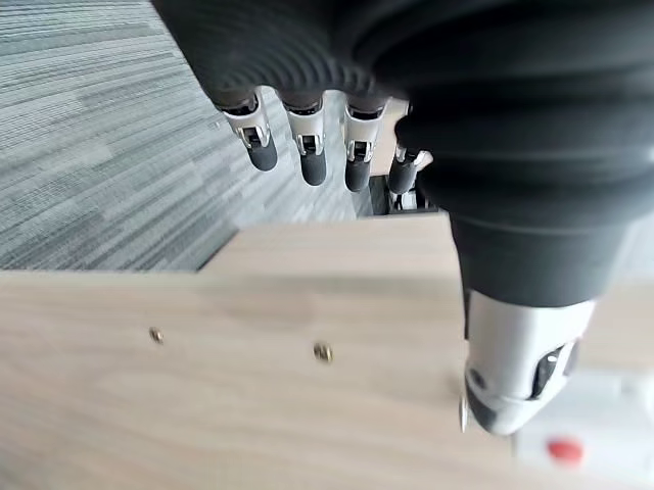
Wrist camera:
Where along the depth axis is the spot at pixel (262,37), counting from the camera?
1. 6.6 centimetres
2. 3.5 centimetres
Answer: 1.
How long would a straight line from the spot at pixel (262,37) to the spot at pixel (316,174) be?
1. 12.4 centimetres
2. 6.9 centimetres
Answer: 1.
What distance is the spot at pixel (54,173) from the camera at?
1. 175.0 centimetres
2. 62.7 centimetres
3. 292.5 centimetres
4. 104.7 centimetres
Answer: 2.
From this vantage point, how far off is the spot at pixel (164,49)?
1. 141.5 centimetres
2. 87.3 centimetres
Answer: 2.
